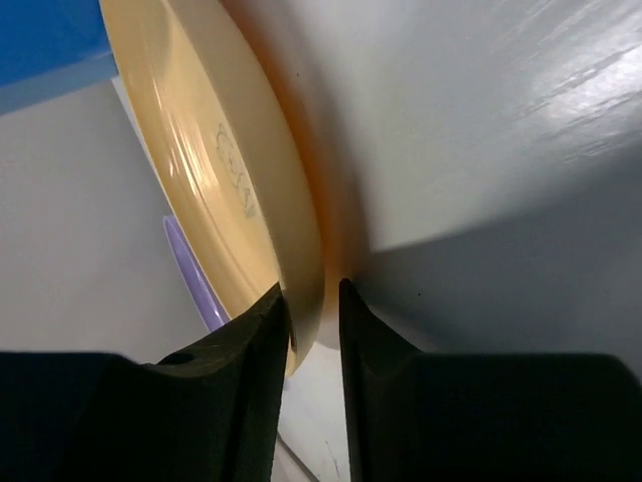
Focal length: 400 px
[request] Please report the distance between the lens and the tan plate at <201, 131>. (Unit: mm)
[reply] about 211 millimetres
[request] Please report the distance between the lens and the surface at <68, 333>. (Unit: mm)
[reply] about 535 millimetres
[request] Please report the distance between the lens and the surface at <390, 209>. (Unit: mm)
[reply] about 107 millimetres
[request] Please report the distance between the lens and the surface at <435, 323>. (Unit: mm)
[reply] about 110 millimetres
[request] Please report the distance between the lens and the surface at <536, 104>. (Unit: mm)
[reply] about 61 millimetres
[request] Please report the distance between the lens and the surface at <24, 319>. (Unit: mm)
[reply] about 519 millimetres
